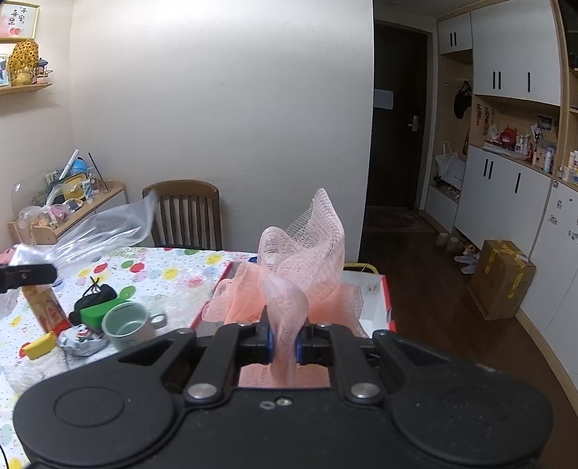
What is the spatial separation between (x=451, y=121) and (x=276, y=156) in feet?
7.690

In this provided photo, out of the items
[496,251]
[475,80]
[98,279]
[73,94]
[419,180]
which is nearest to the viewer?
[98,279]

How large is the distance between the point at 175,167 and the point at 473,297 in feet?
6.749

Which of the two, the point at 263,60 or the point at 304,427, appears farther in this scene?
the point at 263,60

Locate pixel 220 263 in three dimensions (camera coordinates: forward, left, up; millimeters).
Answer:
(684, 175, -73)

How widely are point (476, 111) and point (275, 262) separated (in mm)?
2610

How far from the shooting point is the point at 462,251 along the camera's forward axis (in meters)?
2.164

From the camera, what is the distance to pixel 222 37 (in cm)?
101.6

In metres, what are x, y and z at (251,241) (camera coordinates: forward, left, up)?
(1.483, 0.203, -0.035)

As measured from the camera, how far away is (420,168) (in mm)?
2847

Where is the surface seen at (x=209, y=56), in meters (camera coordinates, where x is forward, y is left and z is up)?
(1.055, 0.365, 0.837)

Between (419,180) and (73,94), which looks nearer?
(73,94)

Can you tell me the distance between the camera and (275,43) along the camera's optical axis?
1043mm

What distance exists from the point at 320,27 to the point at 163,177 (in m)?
1.078

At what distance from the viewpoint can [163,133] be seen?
1.210 metres

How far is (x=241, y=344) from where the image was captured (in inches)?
3.46

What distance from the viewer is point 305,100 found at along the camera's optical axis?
117.0cm

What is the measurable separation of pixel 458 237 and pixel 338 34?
2.087 metres

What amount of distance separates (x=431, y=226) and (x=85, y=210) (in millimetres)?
2978

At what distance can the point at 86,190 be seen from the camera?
3.445 ft

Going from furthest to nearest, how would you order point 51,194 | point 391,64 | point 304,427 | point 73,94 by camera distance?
point 391,64 → point 73,94 → point 51,194 → point 304,427

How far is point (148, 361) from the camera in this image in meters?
0.070
